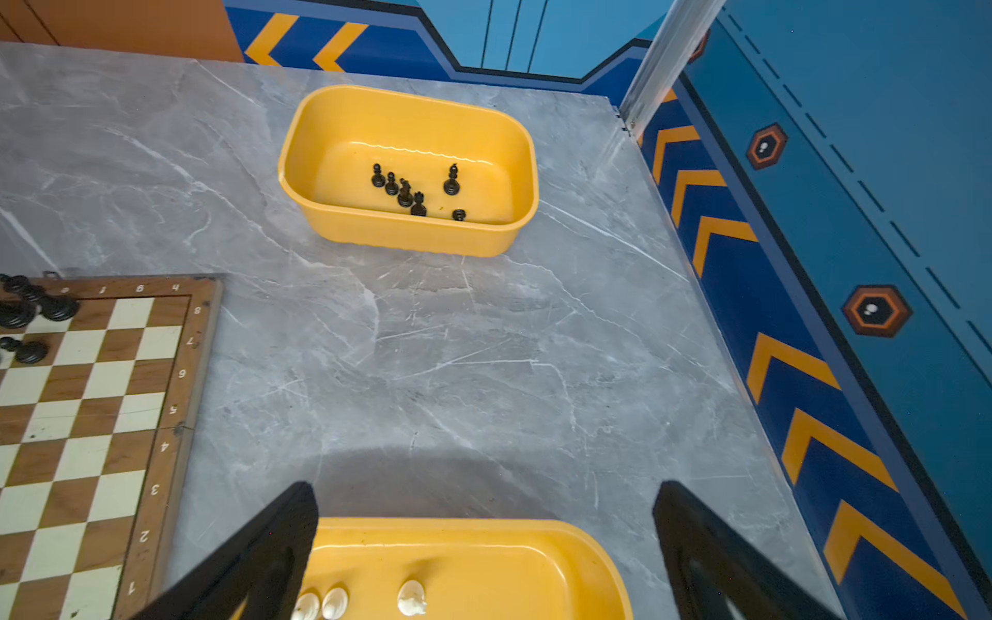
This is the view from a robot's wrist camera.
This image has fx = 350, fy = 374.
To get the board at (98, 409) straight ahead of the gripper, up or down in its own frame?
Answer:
down
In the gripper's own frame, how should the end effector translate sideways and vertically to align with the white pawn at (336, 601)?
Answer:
9.6 centimeters left / 18.4 centimeters down
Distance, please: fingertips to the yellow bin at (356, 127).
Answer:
41.6 centimeters
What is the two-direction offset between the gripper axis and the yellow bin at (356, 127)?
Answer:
14.2 centimeters left / 7.3 centimeters up
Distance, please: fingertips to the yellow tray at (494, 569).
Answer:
21.6 centimeters
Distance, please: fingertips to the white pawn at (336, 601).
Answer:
21.6 centimeters
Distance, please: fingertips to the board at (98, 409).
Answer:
31.5 centimeters
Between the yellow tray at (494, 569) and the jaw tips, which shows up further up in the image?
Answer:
the jaw tips
